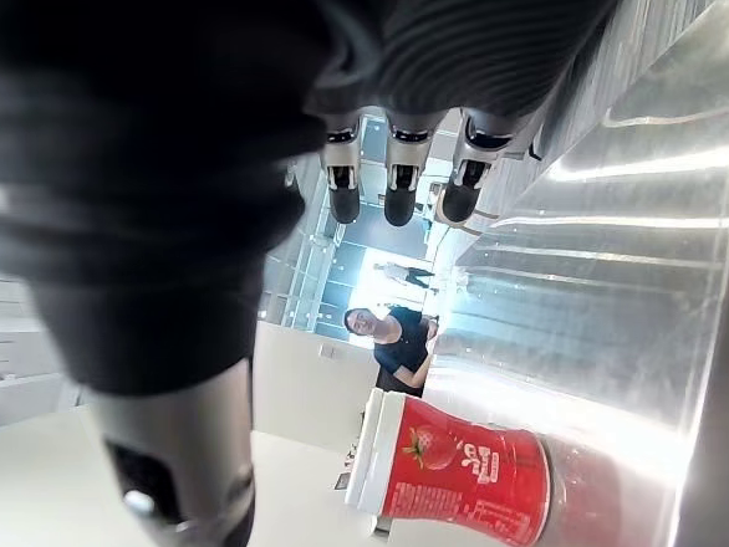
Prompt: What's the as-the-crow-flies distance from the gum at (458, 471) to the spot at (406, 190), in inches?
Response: 5.5 in

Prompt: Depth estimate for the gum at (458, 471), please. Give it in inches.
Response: 7.3 in

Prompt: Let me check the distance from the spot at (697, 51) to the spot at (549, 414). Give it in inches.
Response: 8.1 in

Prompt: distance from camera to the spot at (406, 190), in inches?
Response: 7.1 in

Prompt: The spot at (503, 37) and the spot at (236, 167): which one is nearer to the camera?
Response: The spot at (236, 167)

